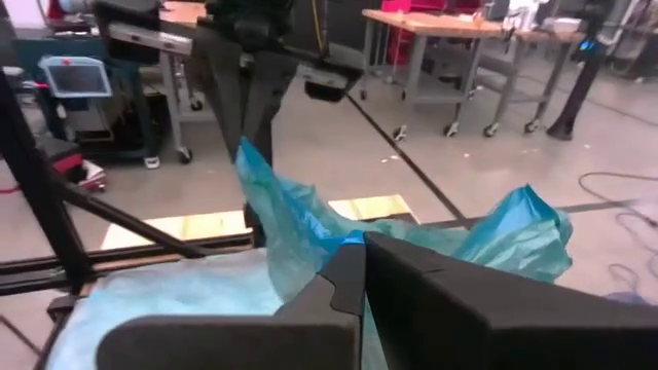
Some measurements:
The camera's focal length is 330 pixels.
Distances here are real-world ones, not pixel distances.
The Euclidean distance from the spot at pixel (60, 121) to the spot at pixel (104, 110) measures 27 cm.
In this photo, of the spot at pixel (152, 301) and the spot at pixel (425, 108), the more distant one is the spot at pixel (425, 108).
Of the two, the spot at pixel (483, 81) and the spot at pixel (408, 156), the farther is the spot at pixel (483, 81).
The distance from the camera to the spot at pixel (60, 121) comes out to 222 cm.
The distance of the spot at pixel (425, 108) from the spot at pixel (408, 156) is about 128 cm.
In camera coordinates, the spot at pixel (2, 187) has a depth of 205 cm.
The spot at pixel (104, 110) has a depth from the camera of 232 cm.
